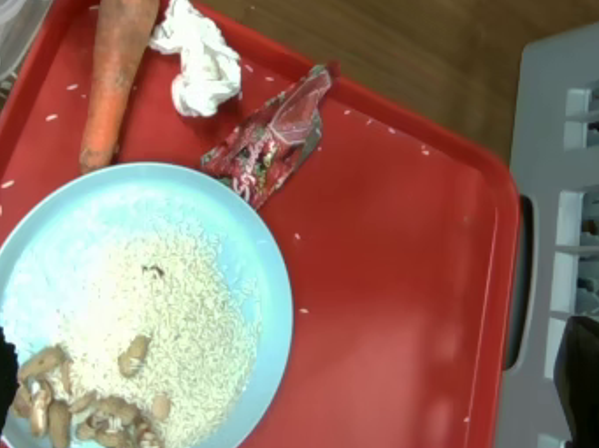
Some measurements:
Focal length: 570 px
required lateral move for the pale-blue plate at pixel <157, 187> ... left
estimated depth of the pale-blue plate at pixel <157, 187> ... 36 centimeters
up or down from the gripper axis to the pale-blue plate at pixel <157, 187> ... down
